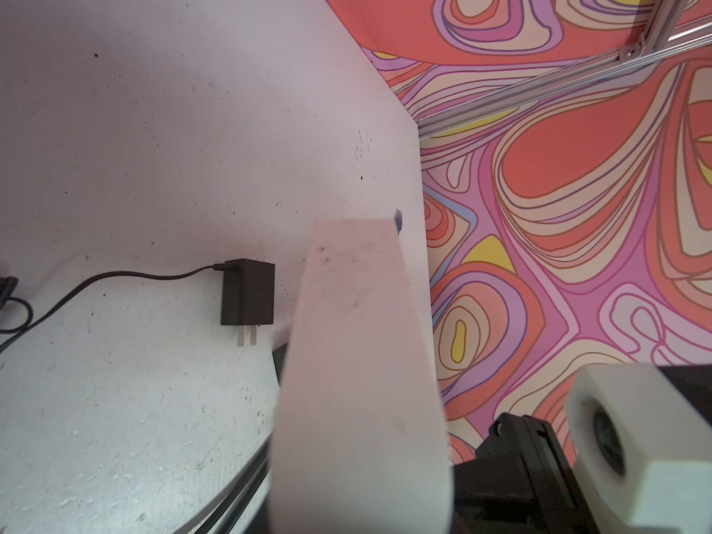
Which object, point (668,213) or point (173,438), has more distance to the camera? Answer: point (668,213)
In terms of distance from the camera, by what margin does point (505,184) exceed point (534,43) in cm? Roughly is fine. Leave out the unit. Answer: 12
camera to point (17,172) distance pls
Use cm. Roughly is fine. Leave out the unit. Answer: 15
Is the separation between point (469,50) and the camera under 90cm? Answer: Yes
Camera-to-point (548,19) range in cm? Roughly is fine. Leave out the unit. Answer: 52
